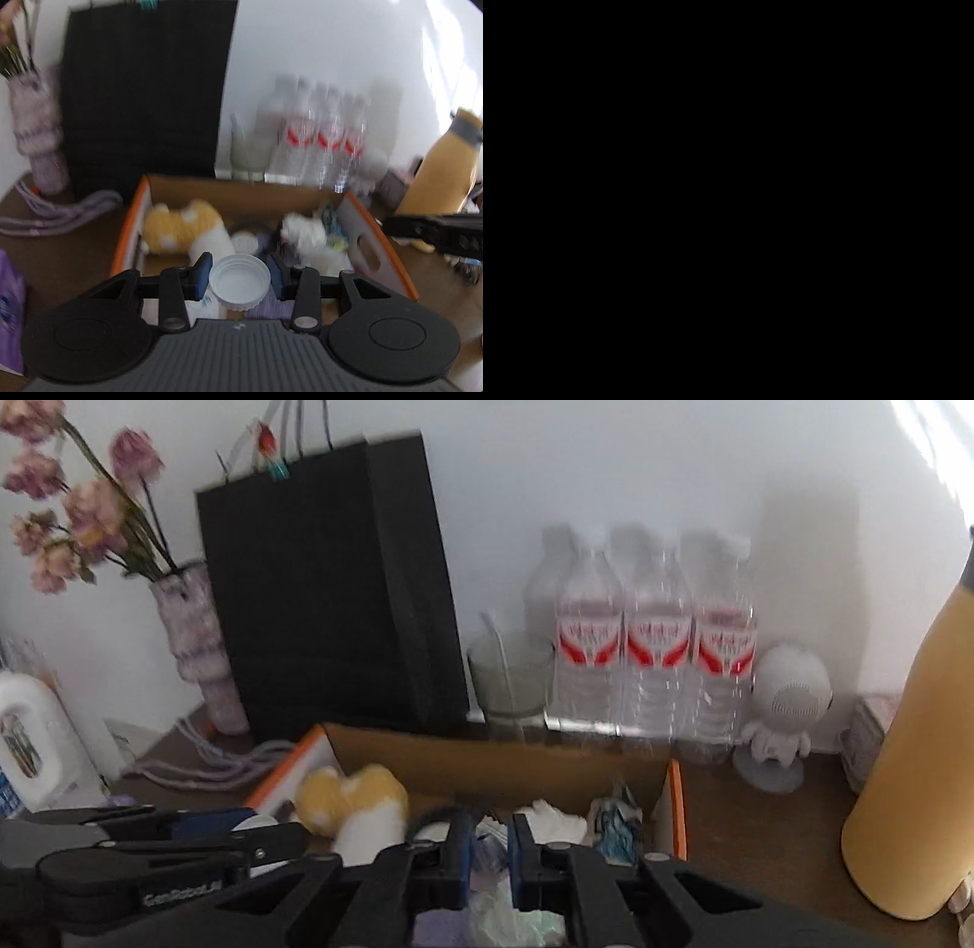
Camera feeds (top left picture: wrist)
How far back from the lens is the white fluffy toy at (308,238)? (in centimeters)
29.2 cm
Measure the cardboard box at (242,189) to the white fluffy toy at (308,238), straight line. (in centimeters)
11.4 cm
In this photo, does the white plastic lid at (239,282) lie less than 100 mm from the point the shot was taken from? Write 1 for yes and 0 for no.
0
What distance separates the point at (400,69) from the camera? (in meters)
0.338 m
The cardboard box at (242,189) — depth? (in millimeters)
320 mm
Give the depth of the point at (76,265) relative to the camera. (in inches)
9.1 in
